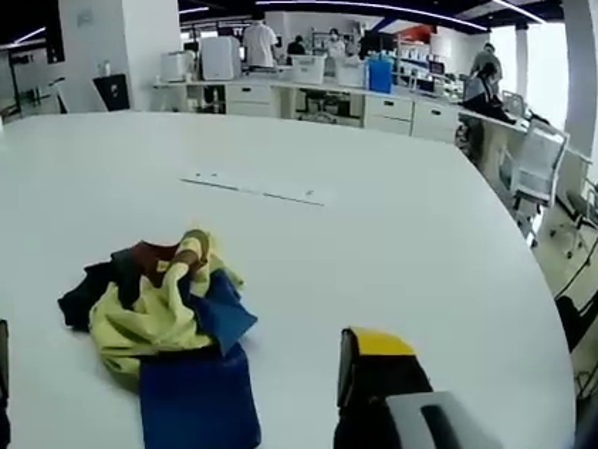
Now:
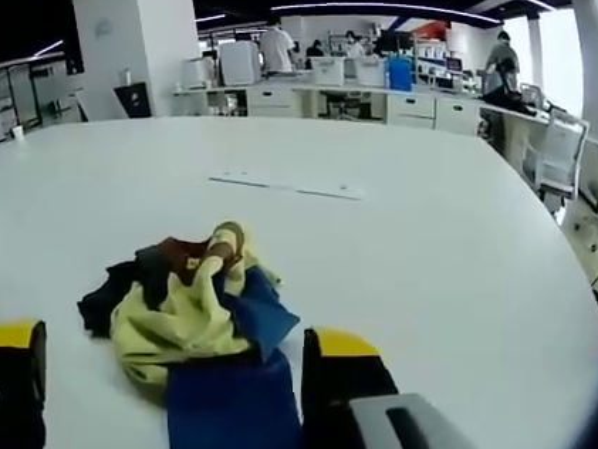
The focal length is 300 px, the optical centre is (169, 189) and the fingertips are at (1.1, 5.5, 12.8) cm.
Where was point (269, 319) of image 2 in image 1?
[229, 318]
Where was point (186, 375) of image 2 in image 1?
[157, 367]
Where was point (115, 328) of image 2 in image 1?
[94, 324]
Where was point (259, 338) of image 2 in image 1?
[218, 335]
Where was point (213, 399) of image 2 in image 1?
[180, 388]
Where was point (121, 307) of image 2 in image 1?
[99, 305]
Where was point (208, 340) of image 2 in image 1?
[174, 336]
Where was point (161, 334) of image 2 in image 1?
[133, 330]
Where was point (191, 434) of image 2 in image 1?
[161, 418]
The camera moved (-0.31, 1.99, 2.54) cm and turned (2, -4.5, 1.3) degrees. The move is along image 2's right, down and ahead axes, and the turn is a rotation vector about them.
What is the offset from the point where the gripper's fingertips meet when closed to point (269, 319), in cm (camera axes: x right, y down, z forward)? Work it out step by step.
Match in image 1: (229, 318)
Lens distortion: too large to triangulate
Depth ~ 19.8 cm
Right of the camera ~ 7.4 cm
Down from the camera ~ 9.6 cm
Offset = (right, down, depth) - fingertips = (7.4, 9.6, 19.8) - (1.1, 5.5, 12.8) = (6.3, 4.1, 7.0) cm
Would closing now pinch that exact spot? no
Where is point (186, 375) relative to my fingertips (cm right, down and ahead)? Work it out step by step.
Match in image 1: (157, 367)
Lens distortion: too large to triangulate
Depth ~ 18.4 cm
Right of the camera ~ 1.2 cm
Down from the camera ~ 13.3 cm
Offset = (right, down, depth) - fingertips = (1.2, 13.3, 18.4) - (1.1, 5.5, 12.8) = (0.1, 7.8, 5.6) cm
Would closing now pinch that exact spot? no
